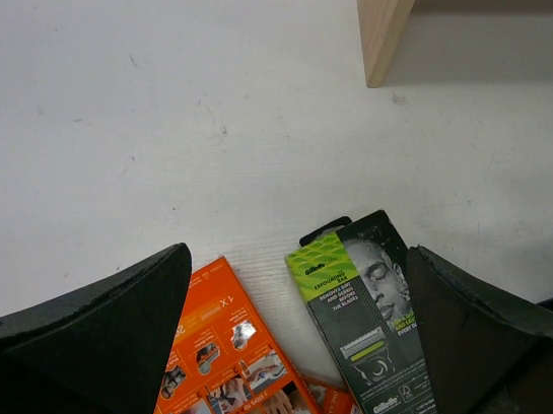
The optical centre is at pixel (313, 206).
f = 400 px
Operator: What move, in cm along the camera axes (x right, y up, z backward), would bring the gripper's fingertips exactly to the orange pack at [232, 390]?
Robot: (-5.7, -12.5, -15.7)
